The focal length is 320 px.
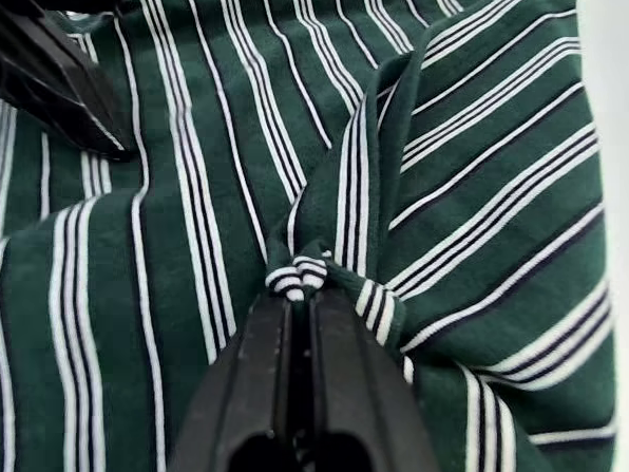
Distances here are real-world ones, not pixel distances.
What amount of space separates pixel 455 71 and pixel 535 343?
118 mm

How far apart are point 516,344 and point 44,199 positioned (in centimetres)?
18.2

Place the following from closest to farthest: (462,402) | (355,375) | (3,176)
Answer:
(355,375) → (462,402) → (3,176)

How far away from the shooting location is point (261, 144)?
14.1cm

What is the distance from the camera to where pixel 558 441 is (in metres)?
0.099

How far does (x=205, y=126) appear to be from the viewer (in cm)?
14.8

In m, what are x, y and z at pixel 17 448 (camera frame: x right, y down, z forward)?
(-0.093, 0.066, 0.094)

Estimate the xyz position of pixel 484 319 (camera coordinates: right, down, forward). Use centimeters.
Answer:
(5.5, 2.7, 10.2)

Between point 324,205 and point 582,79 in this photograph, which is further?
point 582,79

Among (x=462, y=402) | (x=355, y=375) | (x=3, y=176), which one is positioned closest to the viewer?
(x=355, y=375)

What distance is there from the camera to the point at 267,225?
11.9cm

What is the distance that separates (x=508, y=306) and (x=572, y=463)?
5.2cm

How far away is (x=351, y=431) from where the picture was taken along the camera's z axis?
0.175 feet

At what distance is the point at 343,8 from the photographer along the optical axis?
7.39 inches

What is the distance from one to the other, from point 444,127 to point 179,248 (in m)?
0.114

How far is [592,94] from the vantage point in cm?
16.2

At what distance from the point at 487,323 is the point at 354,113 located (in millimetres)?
96

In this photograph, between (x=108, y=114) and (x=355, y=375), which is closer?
(x=355, y=375)

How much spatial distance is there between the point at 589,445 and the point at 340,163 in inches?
4.95

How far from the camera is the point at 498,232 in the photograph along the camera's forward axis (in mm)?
115

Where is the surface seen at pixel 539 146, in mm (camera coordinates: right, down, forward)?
(90, -36, 130)

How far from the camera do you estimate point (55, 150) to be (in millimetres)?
141

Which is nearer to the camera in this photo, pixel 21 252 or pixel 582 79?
pixel 21 252
